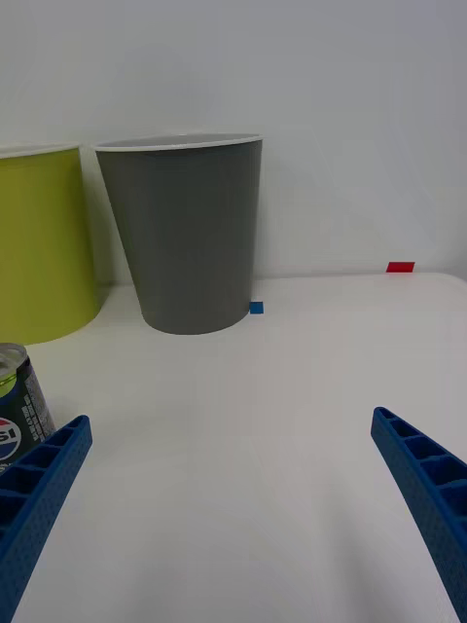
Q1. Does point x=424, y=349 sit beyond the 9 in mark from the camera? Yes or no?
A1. yes

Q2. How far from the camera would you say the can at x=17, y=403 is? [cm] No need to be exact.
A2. 27

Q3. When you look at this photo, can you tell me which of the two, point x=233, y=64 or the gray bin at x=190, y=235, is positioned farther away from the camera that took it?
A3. point x=233, y=64

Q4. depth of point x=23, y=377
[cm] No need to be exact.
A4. 28

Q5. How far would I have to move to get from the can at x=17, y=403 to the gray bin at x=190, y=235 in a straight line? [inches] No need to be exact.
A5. 9

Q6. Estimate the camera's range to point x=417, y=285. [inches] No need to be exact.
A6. 24

